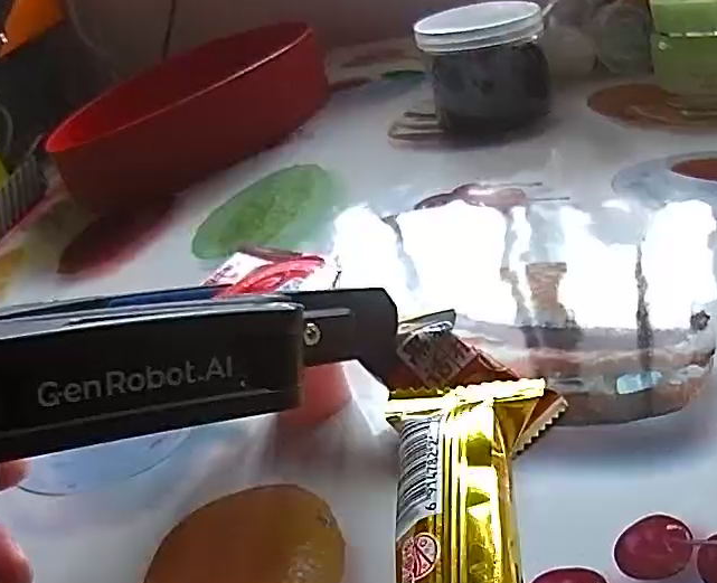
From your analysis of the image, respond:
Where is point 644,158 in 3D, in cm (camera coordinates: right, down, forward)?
(12.9, -6.8, 30.0)

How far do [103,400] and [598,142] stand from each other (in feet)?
0.94

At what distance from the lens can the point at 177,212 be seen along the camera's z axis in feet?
1.34

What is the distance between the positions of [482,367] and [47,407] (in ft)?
0.39

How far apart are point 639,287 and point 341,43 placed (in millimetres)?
501

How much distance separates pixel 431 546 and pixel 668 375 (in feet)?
0.37

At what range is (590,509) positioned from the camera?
0.524 feet

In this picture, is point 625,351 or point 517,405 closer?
point 517,405

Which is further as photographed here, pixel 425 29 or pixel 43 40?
pixel 43 40

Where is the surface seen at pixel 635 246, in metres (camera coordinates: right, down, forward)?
(0.102, -0.020, 0.244)

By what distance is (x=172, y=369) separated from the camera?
0.362 feet

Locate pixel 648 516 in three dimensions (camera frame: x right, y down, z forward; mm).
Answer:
(71, 53, 152)

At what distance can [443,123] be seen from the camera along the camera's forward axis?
0.39 meters

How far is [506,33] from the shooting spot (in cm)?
33.8

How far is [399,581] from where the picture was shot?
0.366 ft

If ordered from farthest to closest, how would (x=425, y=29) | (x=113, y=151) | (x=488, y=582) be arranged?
1. (x=113, y=151)
2. (x=425, y=29)
3. (x=488, y=582)

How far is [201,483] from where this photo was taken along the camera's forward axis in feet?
0.70

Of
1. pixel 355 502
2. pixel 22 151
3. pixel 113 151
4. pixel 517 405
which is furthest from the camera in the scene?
pixel 22 151

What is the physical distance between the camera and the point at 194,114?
0.42 m

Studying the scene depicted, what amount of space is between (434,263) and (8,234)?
0.41 m

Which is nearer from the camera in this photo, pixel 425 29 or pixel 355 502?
pixel 355 502

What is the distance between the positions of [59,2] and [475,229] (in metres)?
0.62

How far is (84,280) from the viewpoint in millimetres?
382
